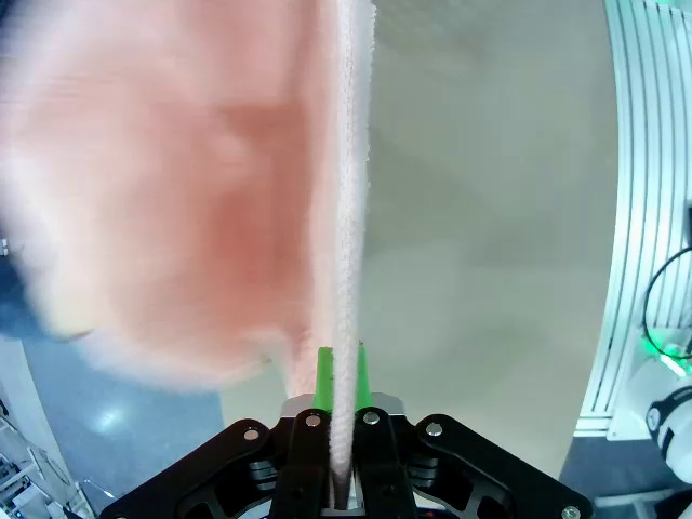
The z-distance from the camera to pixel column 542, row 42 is 39.8 cm.
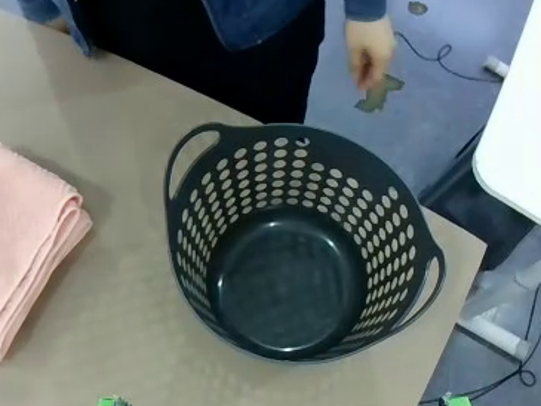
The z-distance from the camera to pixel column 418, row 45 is 198.9 cm.
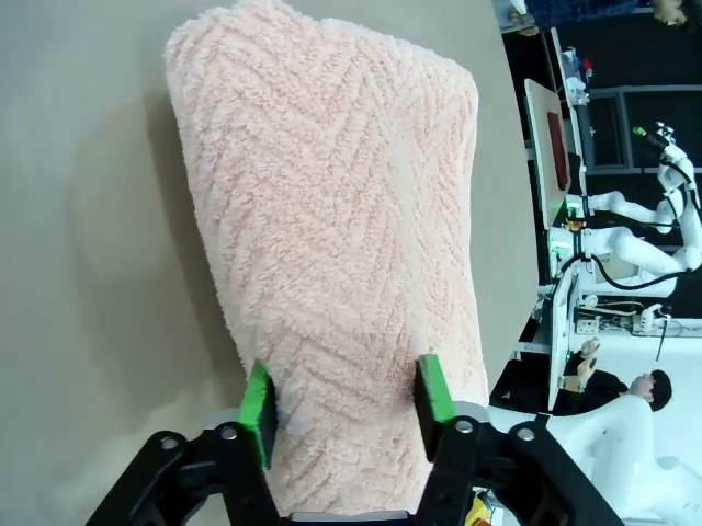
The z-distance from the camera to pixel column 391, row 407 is 14.7 cm.
